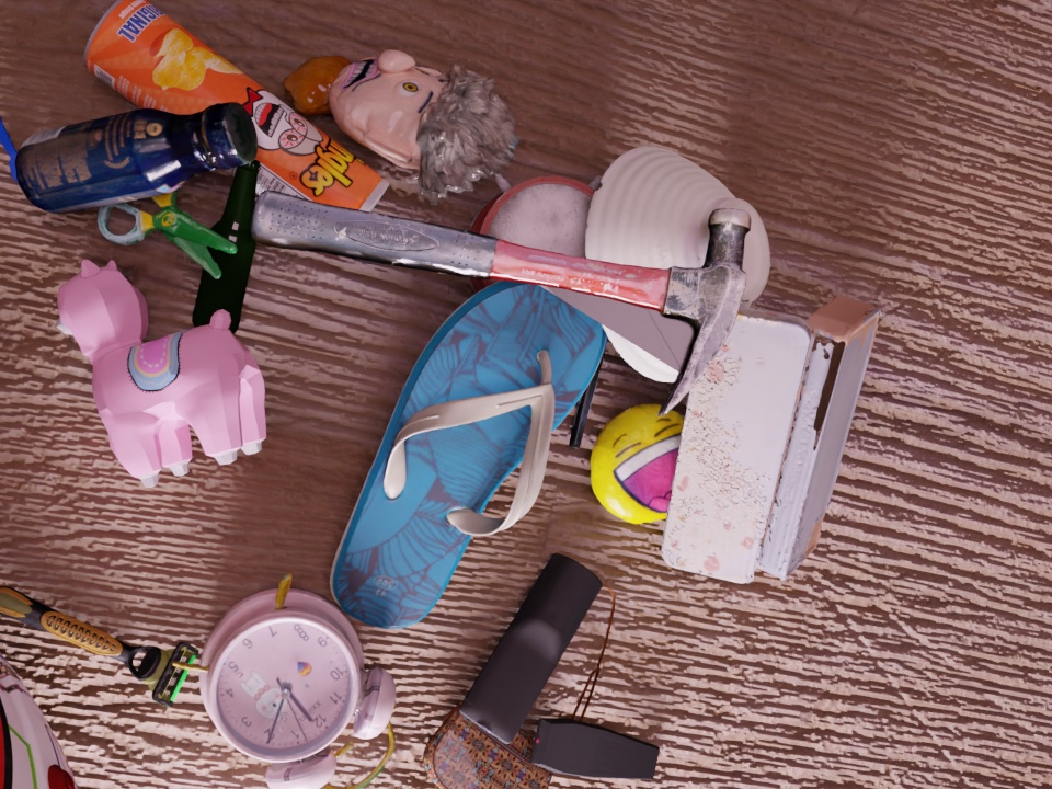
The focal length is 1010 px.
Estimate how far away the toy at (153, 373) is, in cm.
68.0
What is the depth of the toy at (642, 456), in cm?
77.6
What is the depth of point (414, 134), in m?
0.68
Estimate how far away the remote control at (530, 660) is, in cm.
74.7
